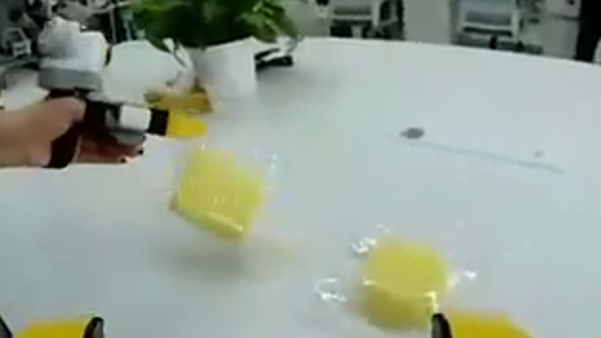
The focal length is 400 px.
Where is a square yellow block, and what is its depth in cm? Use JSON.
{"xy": [220, 193], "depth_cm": 40.8}
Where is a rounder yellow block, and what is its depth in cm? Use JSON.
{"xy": [407, 275], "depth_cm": 32.3}
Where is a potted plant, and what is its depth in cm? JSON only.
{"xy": [208, 12], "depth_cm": 73.6}
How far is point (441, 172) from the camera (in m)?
0.515
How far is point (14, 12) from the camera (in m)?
4.825
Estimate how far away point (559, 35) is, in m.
2.361
